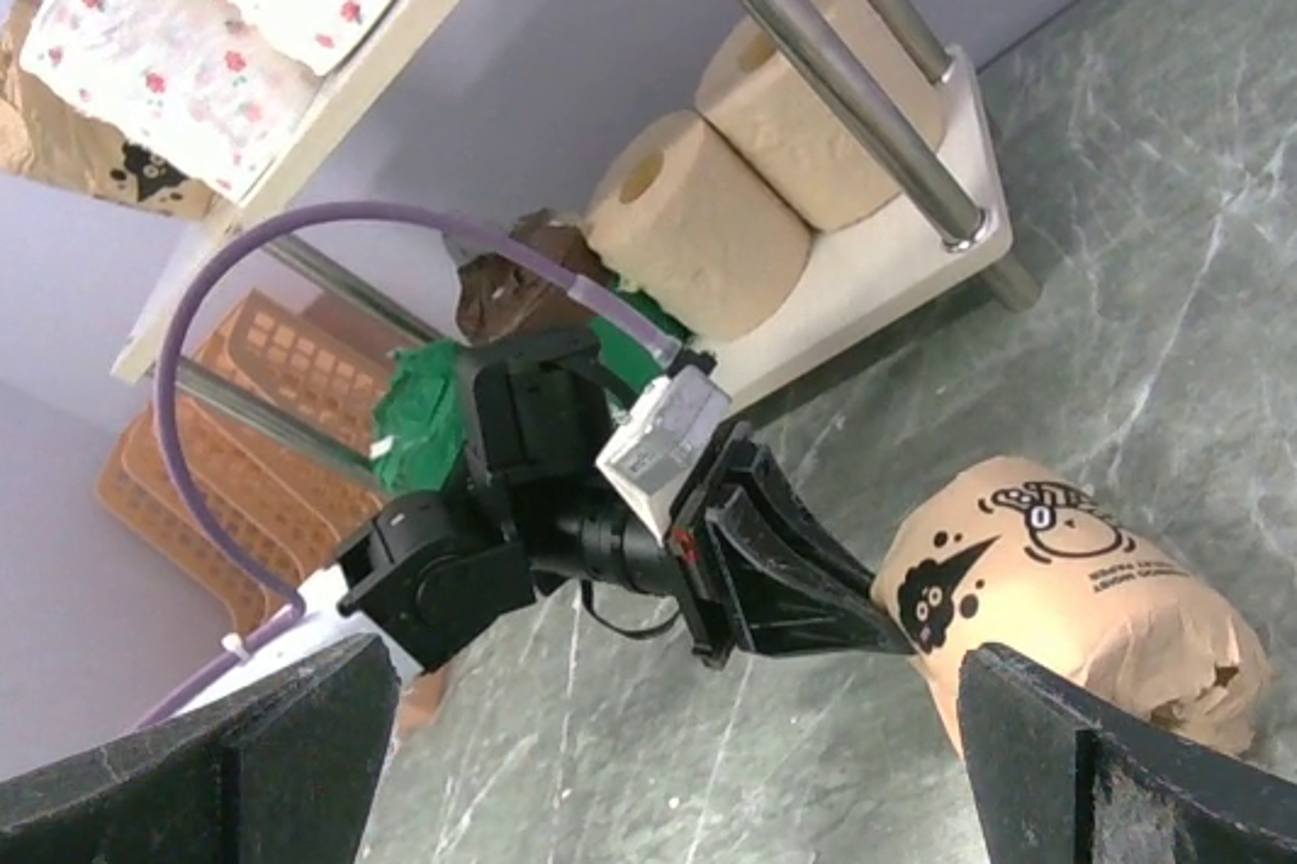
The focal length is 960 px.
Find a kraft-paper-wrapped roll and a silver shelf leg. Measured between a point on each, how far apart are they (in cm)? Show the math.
Kraft-paper-wrapped roll: pixel (685, 220), depth ≈ 58.1 cm
Silver shelf leg: pixel (777, 3), depth ≈ 42.8 cm
Difference in the image plane ≈ 6.5 cm
Depth difference = 58.1 - 42.8 = 15.3 cm
Distance = sqrt(difference in the image plane^2 + depth difference^2) = sqrt(6.5^2 + 15.3^2) = 16.6 cm
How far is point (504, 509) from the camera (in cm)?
44.3
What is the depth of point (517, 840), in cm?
68.2
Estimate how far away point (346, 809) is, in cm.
12.8
